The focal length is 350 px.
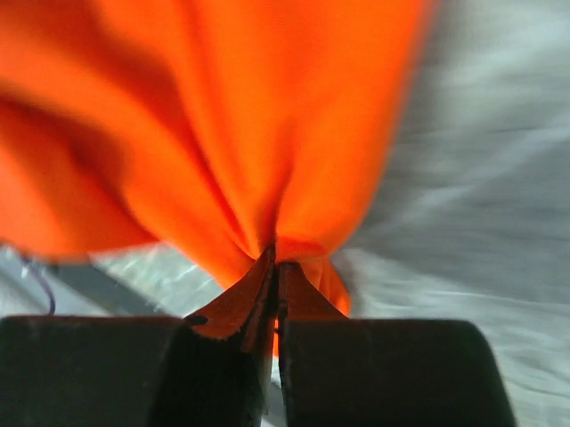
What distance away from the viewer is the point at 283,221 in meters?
0.140

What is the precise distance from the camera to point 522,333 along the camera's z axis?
13.6 centimetres

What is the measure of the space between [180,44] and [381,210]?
0.094m

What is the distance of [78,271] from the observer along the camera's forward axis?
402 millimetres

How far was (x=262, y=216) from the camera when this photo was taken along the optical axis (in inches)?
5.78

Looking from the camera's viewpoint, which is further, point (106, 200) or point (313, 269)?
point (106, 200)

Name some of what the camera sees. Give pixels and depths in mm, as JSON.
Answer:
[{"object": "orange cloth", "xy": [223, 116], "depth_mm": 132}]

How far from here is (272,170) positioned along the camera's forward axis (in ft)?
0.442

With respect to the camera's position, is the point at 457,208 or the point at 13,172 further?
the point at 13,172

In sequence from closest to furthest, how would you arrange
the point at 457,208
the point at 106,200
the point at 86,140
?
1. the point at 457,208
2. the point at 86,140
3. the point at 106,200

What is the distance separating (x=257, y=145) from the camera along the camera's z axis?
13.1 centimetres

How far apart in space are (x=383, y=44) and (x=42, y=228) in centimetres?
20.9

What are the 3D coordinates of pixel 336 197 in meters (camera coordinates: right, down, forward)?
(0.016, -0.005, 0.126)

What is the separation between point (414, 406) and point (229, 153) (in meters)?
0.123

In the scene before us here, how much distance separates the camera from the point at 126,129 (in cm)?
16.4

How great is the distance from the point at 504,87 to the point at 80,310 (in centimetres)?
58.7

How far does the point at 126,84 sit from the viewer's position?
0.148m

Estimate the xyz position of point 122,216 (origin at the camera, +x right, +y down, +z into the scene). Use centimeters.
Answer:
(-10.1, 0.3, 20.7)
